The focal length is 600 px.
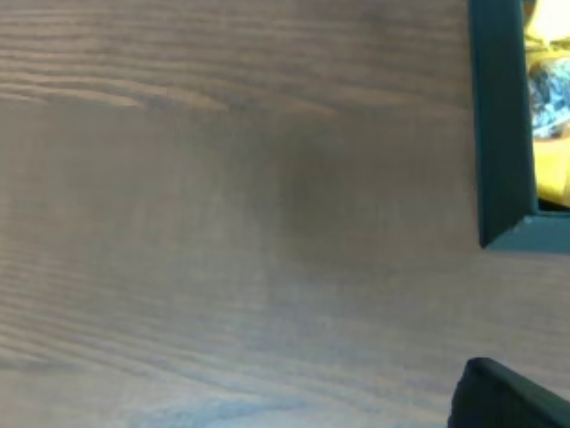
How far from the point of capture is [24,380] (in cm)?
37.0

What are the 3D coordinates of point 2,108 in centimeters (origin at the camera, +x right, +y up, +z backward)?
(-21.1, 7.9, -41.9)

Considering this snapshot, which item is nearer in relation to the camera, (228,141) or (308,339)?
(308,339)

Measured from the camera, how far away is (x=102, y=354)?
0.372 metres

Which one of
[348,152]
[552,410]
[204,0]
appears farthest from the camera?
[204,0]

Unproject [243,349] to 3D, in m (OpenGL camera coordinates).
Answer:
(-0.027, -0.081, -0.369)

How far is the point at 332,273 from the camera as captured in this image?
0.378m

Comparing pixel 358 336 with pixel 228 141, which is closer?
pixel 358 336

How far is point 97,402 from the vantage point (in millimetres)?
365

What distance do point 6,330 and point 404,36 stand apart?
1.082 feet

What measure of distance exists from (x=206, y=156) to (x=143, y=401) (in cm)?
16.0

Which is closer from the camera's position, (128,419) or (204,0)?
(128,419)

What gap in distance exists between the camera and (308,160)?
0.396 m

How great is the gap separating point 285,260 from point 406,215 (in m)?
0.077

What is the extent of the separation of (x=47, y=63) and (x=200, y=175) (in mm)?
153

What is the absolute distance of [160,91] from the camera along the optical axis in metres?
0.415

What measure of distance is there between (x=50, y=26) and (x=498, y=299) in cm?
36.0

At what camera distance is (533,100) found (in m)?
0.342

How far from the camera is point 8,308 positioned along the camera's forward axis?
38.2 centimetres

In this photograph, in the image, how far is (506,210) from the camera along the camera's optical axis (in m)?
0.337

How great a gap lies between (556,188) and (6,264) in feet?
1.102

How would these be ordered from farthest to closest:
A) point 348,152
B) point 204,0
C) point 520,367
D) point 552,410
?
point 204,0
point 348,152
point 520,367
point 552,410

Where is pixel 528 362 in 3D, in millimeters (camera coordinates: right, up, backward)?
(129, -80, -361)
